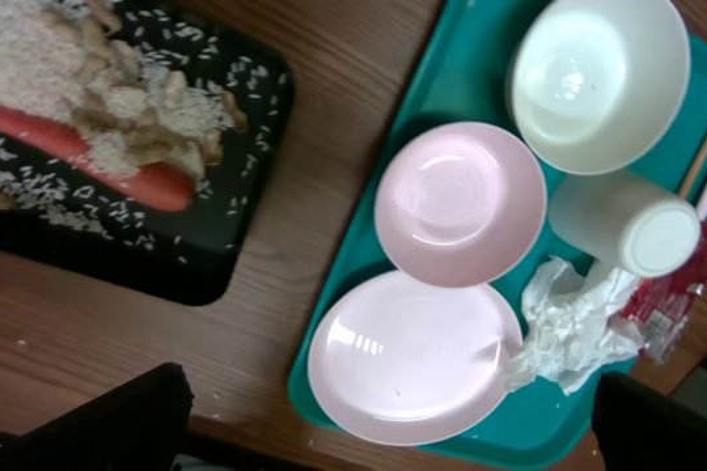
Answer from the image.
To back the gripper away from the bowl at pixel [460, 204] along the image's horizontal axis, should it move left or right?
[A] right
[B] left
B
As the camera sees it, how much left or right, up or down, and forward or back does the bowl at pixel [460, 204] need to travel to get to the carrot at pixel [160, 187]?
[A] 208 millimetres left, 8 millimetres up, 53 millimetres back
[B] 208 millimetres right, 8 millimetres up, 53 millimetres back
A
